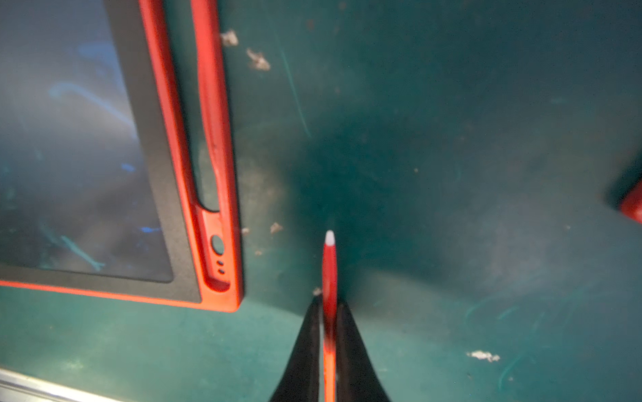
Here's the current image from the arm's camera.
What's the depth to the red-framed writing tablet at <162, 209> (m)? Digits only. 0.080
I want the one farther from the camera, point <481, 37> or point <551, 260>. point <551, 260>
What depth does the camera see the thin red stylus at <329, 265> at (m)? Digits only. 0.084
